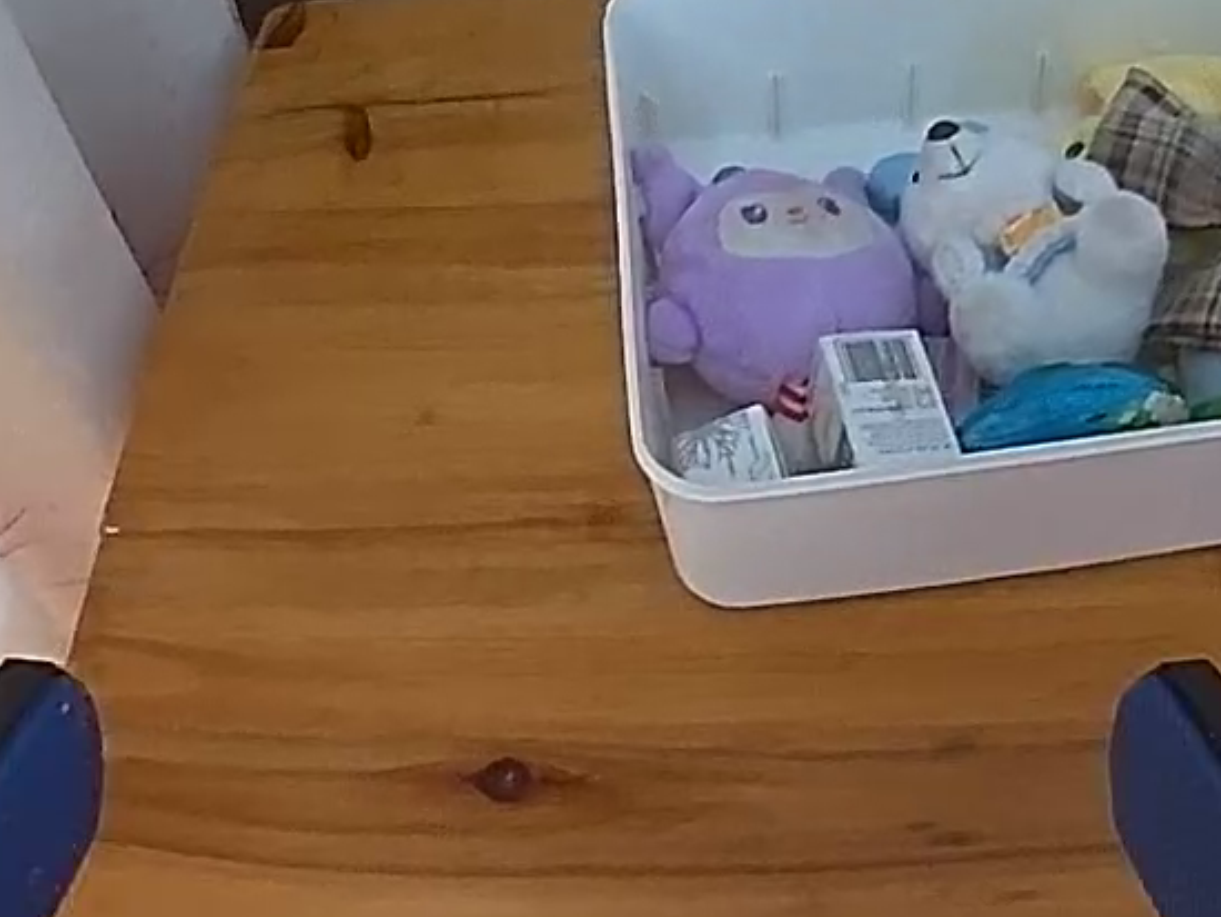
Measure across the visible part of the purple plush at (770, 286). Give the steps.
True size ≈ 9.5 cm
Opposite edges: (650, 272), (921, 304)
Size in pixels = sqrt((921 - 650)^2 + (304 - 272)^2) = 273 px
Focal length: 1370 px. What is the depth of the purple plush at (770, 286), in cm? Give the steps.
Depth = focal length * true size / size in pixels = 1370 * 9.5 / 273 = 47.7 cm
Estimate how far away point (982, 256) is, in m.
0.458
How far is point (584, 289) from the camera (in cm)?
55.6
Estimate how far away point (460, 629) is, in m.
0.455
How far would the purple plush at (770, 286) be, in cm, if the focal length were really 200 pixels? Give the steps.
Depth = focal length * true size / size in pixels = 200 * 9.5 / 273 = 7.0 cm
